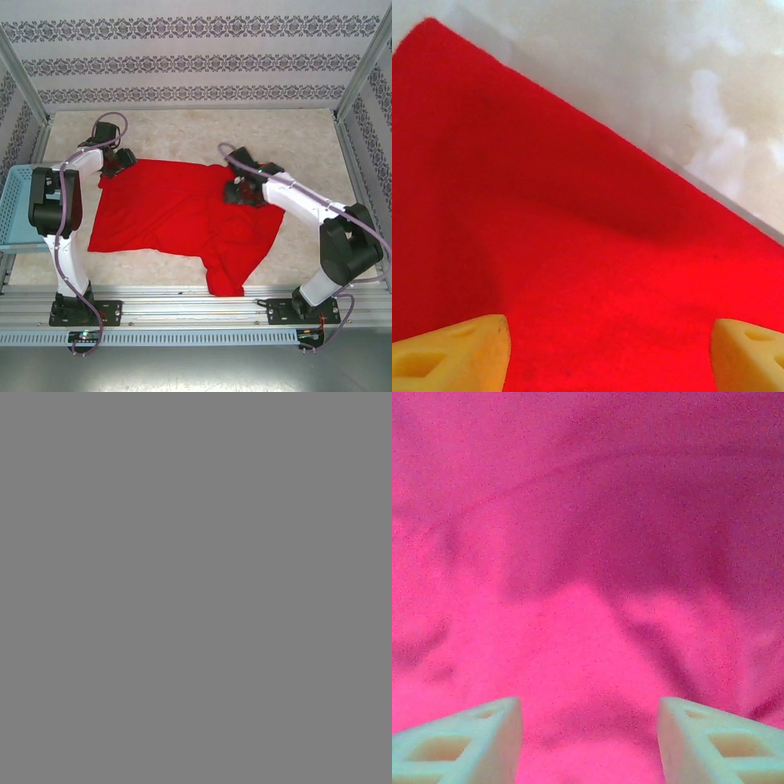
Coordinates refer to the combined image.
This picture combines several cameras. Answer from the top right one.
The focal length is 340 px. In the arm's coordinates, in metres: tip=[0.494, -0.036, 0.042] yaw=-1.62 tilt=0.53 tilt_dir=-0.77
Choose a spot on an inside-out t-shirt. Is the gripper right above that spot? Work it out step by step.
Inside-out t-shirt: pixel (536, 258)
Spot straight below the gripper: (587, 308)
Error right in the picture ≈ -0.017 m
Error up in the picture ≈ 0.017 m
Picture right, in the arm's axes = (cos(yaw), sin(yaw)) = (cos(-1.62), sin(-1.62)) = (-0.049, -0.999)
Picture up, in the arm's axes = (-sin(yaw), cos(yaw)) = (0.999, -0.049)
Move = error right × picture right + error up × picture up = -0.017 × (-0.049, -0.999) + 0.017 × (0.999, -0.049) = (0.018, 0.016) m
Goal = tip + move = (0.494, -0.036) + (0.018, 0.016) = (0.512, -0.020) m
Length of the move = √(0.018² + 0.016²) = 0.024 m
Lined up (within 0.02 m)? 0.024 ≥ 0.02, so no
